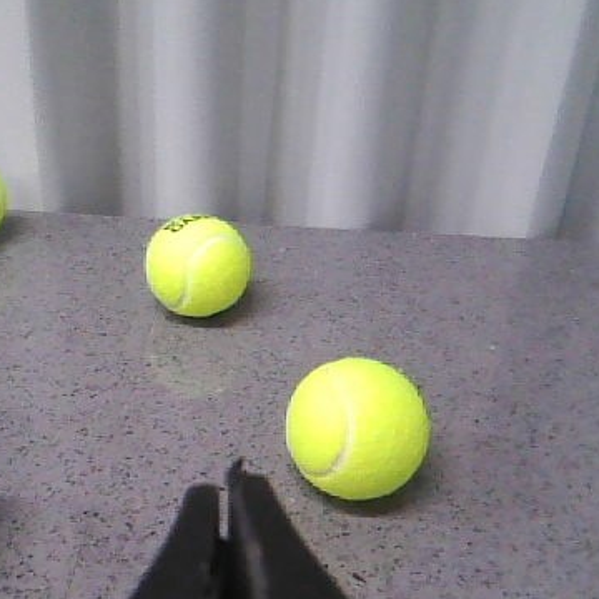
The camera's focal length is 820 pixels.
Along the viewing direction, how far away is the tennis ball near 358,423, in centimetres? Number only.
=> 36.5
Does the tennis ball near 358,423 surpass 3 centimeters in width?
=> Yes.
